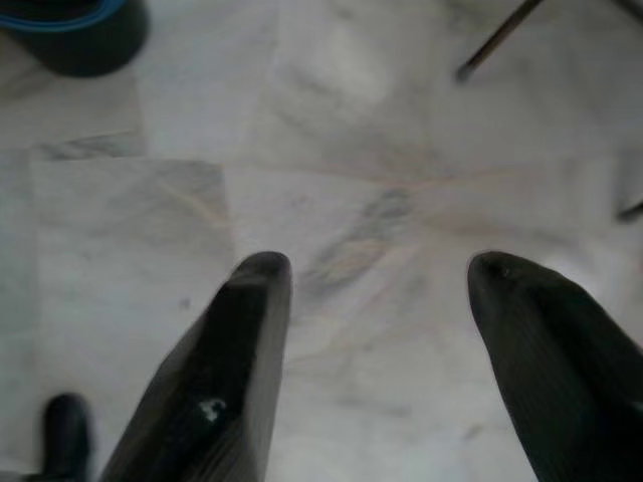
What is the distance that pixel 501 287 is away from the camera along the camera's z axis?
7.9cm

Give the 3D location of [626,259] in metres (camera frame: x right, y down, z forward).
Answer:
(0.626, 0.042, 0.837)

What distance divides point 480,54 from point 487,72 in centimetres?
7.5

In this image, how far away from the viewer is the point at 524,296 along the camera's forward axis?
72 millimetres

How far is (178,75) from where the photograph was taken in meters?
0.760

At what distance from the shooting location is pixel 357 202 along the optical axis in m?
0.738

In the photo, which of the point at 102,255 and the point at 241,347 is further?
the point at 102,255

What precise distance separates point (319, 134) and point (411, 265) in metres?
0.295

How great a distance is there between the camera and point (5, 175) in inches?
28.94

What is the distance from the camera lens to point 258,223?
0.690m

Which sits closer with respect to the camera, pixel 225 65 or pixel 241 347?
pixel 241 347

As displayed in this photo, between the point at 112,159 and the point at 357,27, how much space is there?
53.1 centimetres

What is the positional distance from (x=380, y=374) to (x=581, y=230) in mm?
517

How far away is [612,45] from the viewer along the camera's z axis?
0.879 metres

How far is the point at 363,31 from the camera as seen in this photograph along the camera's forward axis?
2.647 feet

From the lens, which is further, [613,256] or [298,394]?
[613,256]

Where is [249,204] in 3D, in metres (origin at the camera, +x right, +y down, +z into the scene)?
(-0.125, -0.059, 0.694)

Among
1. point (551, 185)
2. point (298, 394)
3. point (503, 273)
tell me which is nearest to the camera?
point (503, 273)

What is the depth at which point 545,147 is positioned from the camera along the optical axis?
0.835 meters

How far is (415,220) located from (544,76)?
43.1cm

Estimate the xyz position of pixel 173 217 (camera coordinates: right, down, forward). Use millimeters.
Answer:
(-250, -36, 677)

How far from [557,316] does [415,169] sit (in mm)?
752

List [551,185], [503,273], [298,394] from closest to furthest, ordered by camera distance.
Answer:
[503,273] → [298,394] → [551,185]
